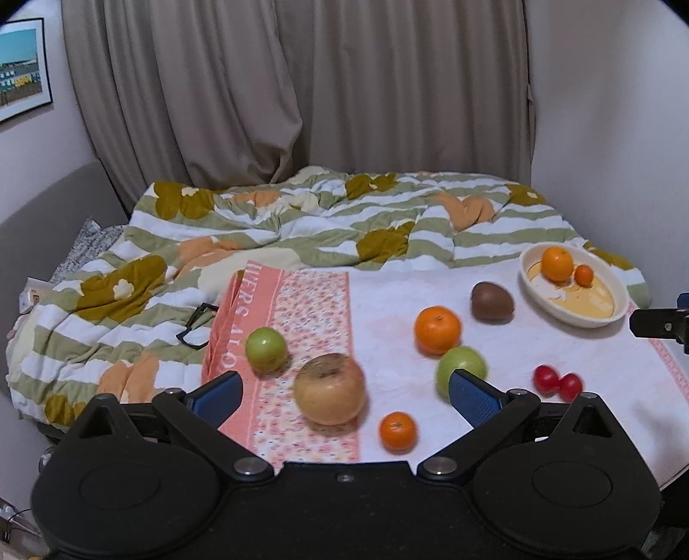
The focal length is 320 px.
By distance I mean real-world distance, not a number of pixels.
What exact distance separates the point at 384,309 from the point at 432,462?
1.260 ft

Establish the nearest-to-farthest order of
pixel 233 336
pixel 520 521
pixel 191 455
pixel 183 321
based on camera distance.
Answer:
pixel 520 521
pixel 191 455
pixel 233 336
pixel 183 321

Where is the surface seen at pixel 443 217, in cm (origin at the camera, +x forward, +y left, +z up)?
(92.6, -29.9, 25.1)

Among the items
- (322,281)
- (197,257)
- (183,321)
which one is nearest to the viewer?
(322,281)

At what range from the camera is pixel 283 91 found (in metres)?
1.11

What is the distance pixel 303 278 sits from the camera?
542 mm

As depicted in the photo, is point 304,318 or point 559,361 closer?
point 559,361

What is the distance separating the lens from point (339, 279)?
0.53 metres

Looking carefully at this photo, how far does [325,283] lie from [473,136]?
1.36m

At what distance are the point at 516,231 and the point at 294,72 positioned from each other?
111.5 cm

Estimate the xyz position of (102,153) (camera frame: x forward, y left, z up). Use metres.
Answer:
(1.146, 1.225, 0.741)

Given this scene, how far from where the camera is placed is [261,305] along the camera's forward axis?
18.79 inches

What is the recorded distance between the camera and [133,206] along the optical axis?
138.1cm

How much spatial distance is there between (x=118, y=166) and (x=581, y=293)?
72.60 inches

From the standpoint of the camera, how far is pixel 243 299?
478 millimetres

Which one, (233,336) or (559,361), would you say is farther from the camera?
(233,336)

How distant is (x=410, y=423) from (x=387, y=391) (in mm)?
65

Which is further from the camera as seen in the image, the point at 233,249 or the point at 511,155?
the point at 511,155

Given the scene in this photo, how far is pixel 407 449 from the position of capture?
0.29m

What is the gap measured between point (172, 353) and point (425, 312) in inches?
23.06

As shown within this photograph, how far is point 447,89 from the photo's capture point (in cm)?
120.4

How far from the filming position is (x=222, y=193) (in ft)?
4.30

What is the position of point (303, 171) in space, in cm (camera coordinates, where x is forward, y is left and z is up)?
(137.4, 19.0, 58.4)
